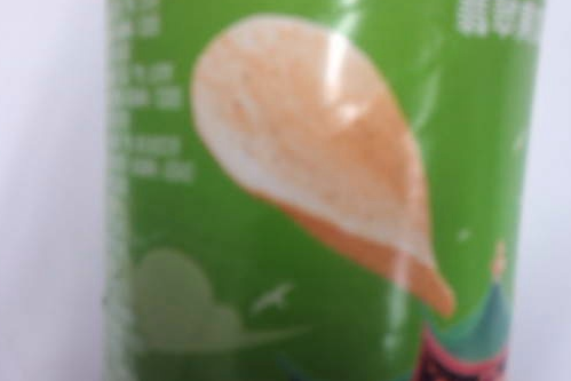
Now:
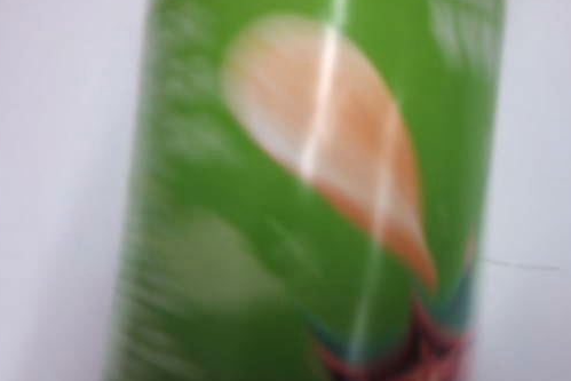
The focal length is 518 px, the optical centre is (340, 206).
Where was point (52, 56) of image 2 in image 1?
out of view
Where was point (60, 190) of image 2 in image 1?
out of view
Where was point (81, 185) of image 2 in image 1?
out of view
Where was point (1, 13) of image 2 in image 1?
out of view
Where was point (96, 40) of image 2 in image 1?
out of view
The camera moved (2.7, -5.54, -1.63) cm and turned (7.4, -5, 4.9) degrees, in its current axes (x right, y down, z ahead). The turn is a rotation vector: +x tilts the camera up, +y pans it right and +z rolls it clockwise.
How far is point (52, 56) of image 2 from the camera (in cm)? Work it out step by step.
In image 1: out of view, so can't triangulate
Estimated depth ≈ 14.3 cm
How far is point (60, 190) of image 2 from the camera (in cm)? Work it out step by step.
In image 1: out of view, so can't triangulate
Estimated depth ≈ 14.2 cm
